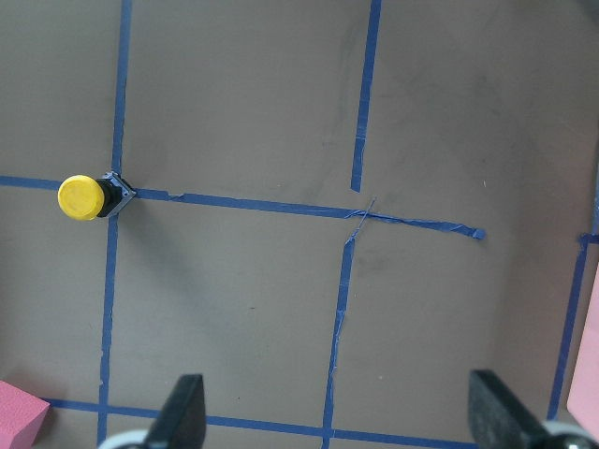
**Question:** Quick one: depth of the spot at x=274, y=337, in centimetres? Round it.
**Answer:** 46 cm

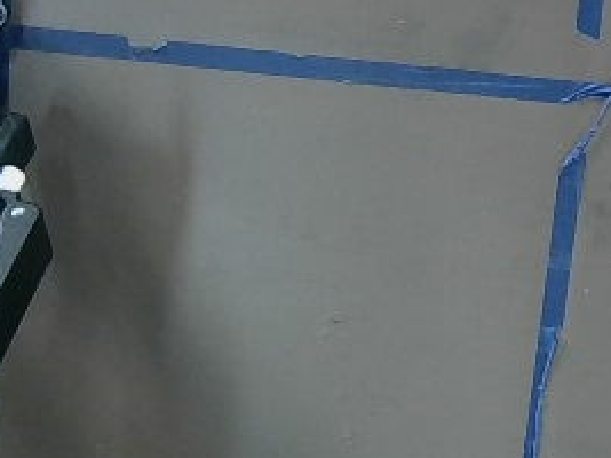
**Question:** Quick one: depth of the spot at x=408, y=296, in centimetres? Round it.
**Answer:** 45 cm

